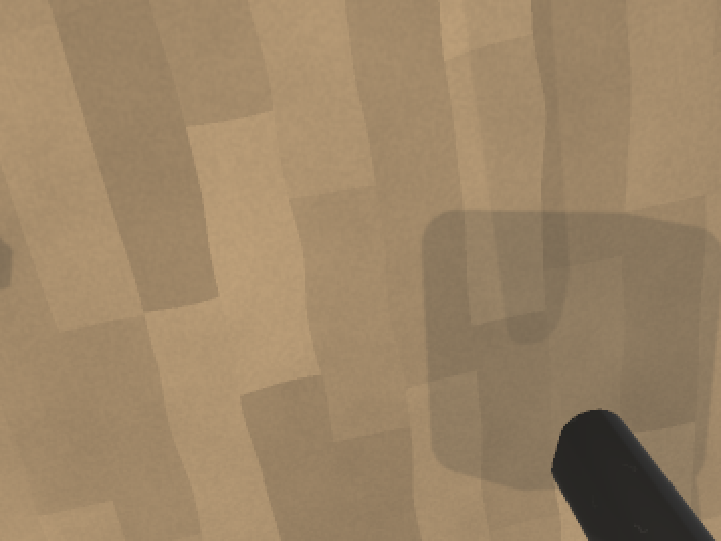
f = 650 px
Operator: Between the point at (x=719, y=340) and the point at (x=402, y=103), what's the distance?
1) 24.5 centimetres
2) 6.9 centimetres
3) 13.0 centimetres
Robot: 2)
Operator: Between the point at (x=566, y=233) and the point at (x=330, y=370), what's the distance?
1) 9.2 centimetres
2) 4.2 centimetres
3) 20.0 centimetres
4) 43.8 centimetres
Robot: 2)
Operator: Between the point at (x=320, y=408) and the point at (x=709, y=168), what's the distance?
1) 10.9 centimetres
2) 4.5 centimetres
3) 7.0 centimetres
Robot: 3)
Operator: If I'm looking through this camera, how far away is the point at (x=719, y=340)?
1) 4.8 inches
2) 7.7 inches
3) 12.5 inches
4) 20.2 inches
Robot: 1)
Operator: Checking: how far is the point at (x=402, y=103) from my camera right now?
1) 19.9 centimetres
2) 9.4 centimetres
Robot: 2)
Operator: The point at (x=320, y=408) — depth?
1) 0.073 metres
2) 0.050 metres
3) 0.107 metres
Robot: 3)
